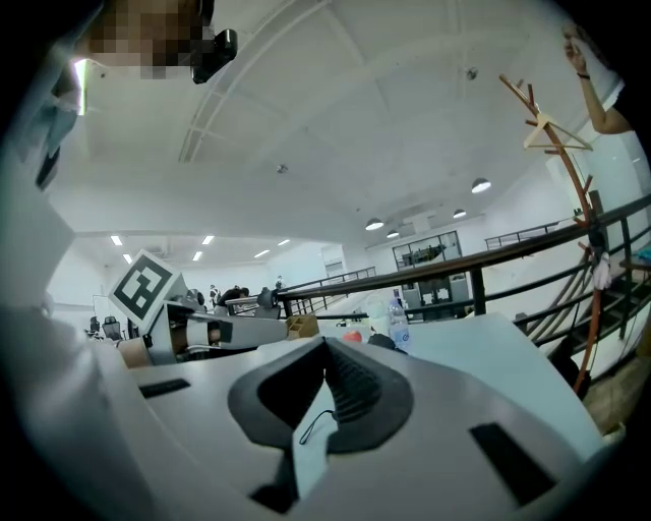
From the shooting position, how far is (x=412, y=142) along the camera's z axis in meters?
2.70

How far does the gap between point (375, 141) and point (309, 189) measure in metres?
1.99

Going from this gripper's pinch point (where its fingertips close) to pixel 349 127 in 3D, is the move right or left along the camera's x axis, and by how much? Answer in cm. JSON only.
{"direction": "right", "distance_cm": 41.6}

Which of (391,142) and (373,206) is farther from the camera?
(373,206)

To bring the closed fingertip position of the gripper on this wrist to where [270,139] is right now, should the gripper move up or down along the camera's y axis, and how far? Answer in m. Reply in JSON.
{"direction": "up", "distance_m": 2.198}

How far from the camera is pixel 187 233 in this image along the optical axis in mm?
1954

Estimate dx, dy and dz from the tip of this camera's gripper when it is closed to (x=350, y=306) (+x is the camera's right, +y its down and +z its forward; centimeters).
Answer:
(77.6, 148.2, 487.5)

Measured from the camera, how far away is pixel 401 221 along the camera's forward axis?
18.872 ft

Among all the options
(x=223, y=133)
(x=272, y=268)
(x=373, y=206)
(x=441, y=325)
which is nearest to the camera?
(x=441, y=325)

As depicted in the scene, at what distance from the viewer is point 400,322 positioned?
0.50 meters

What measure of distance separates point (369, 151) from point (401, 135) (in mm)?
763

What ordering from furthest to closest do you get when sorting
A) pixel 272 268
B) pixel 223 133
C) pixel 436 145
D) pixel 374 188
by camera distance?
pixel 272 268
pixel 374 188
pixel 436 145
pixel 223 133

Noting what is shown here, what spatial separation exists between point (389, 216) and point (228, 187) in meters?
5.64

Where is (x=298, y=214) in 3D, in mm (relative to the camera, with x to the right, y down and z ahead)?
(-743, -1205, 3824)

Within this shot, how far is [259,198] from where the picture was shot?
2998 millimetres

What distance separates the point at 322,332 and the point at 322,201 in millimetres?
4180

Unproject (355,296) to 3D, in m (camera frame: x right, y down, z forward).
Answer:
(1.034, 1.315, 5.515)

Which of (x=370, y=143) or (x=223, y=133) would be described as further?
(x=370, y=143)

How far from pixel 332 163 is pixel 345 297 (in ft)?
13.51

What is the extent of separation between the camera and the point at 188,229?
193.4cm

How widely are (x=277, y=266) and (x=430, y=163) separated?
642.4 cm

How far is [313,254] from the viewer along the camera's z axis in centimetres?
577.3

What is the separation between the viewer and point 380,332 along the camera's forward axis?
1.756ft

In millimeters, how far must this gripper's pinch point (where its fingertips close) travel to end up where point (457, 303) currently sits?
886

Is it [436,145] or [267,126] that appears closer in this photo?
[267,126]

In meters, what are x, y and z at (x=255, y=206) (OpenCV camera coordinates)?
(-1.494, -1.147, 2.939)

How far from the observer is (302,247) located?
5.94 metres
